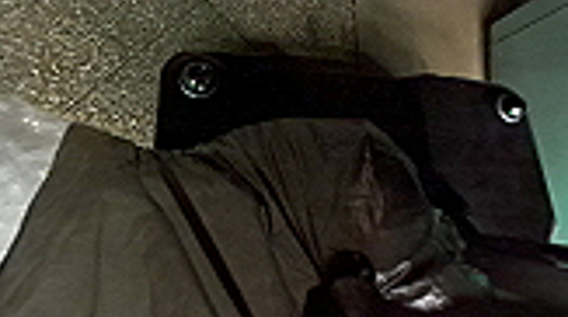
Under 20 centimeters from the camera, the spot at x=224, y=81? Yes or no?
no
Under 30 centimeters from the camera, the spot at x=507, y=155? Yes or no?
no
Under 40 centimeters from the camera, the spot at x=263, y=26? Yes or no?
no
